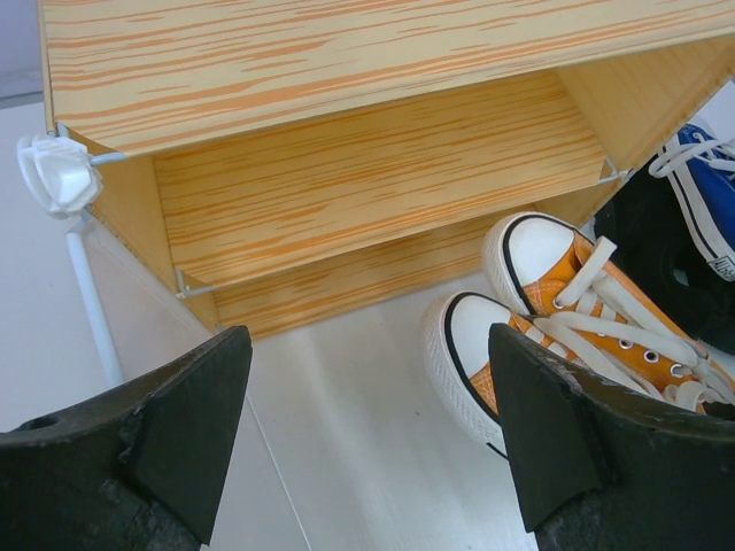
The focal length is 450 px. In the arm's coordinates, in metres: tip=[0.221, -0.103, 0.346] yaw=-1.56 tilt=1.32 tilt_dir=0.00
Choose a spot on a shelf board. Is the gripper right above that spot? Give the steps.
Shelf board: at (273, 200)
Going straight down, the gripper lands at: (352, 433)
Offset right in the picture: about -0.071 m
Offset up in the picture: about 0.171 m
Picture right, in the arm's axes = (cos(yaw), sin(yaw)) = (cos(-1.56), sin(-1.56)) = (0.011, -1.000)
Picture up, in the arm's axes = (-sin(yaw), cos(yaw)) = (1.000, 0.011)
Move = offset right * picture right + offset up * picture up = -0.071 * (0.011, -1.000) + 0.171 * (1.000, 0.011) = (0.170, 0.073) m
Goal = tip + move = (0.221, -0.103) + (0.170, 0.073) = (0.391, -0.030) m
Distance to move = sqrt(0.170^2 + 0.073^2) = 0.185 m
Lined up (within 0.02 m)? 0.185 >= 0.02, so no
